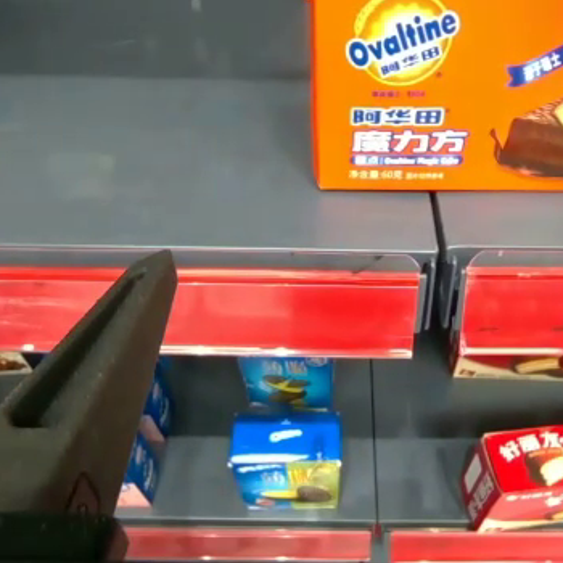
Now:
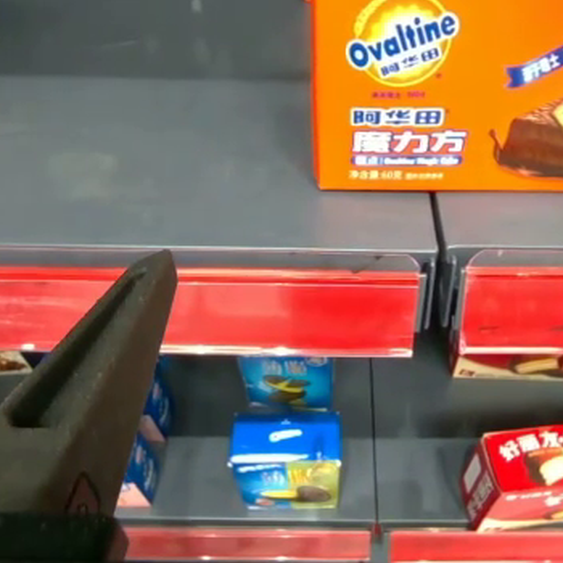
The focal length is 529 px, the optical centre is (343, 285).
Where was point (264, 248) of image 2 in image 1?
[263, 248]
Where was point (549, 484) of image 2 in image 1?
[550, 485]
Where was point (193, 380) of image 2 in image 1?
[193, 380]
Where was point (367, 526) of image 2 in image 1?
[368, 526]
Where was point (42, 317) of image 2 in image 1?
[40, 318]
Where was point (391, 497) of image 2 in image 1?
[391, 497]
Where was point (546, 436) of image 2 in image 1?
[546, 437]
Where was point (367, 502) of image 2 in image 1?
[367, 502]
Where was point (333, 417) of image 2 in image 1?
[334, 417]
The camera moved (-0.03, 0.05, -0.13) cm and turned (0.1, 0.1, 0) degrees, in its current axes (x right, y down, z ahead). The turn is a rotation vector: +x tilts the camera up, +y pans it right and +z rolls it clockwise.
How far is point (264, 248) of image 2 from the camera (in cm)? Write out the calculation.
Match in image 1: (263, 248)
Lens distortion: small
Corrected for the turn = (263, 248) rotated by (-0.1, -0.1, 0) degrees = (262, 249)
Parallax in x = 262 - 264 = -2 px, too small to triangulate
Depth ≈ 22.9 cm
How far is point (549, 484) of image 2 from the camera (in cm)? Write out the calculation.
Match in image 1: (550, 485)
Lens distortion: small
Corrected for the turn = (550, 485) rotated by (-0.1, -0.1, 0) degrees = (549, 486)
Parallax in y = 486 - 484 = 2 px, too small to triangulate
Depth ≈ 47.3 cm
